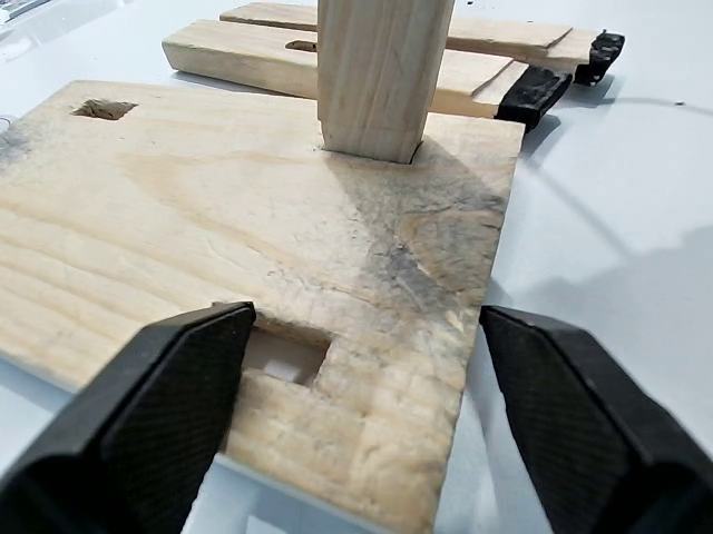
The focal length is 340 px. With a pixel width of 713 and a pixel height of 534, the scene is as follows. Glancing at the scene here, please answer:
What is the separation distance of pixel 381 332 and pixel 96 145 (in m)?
0.158

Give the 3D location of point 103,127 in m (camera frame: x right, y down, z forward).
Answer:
(-0.123, -0.078, 0.160)

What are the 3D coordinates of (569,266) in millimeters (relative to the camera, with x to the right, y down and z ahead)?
(85, -10, 139)

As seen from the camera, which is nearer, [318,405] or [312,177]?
[318,405]

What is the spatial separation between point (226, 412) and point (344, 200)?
2.98 inches

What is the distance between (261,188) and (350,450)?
96 mm

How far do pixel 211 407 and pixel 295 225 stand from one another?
0.202 ft

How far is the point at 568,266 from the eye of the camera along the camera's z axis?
139 millimetres

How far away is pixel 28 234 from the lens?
0.120 meters

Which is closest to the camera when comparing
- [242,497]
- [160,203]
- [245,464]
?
[245,464]

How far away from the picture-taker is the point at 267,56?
224 mm

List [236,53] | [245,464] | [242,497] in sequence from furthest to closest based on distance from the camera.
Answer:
[236,53] > [242,497] > [245,464]

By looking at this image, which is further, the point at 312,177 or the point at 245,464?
the point at 312,177

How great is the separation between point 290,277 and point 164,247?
4.6cm

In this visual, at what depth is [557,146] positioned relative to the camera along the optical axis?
0.186 meters

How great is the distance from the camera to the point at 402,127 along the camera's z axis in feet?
0.394

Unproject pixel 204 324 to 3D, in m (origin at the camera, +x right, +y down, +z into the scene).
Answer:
(-0.035, 0.008, 0.075)

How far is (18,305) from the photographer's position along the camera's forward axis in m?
0.101

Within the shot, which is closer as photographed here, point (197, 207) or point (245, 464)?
point (245, 464)

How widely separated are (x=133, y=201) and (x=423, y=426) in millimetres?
128

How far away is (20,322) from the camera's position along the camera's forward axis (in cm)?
9.8

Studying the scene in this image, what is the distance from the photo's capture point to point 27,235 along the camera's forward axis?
11.9 centimetres

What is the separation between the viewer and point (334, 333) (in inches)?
3.58
